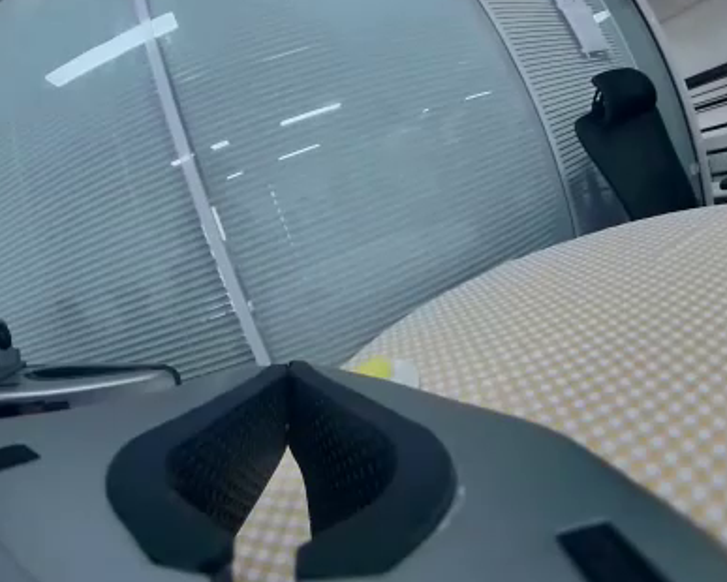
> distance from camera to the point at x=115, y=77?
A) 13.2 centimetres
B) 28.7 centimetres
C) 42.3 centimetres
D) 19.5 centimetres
C
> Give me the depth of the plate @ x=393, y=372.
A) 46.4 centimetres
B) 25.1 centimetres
A
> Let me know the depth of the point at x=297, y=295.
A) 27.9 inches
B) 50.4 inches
A
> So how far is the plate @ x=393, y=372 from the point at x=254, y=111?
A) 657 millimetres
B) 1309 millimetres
A
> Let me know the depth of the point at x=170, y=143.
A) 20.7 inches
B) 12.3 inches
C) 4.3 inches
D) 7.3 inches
A
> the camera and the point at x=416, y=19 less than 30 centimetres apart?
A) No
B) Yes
A
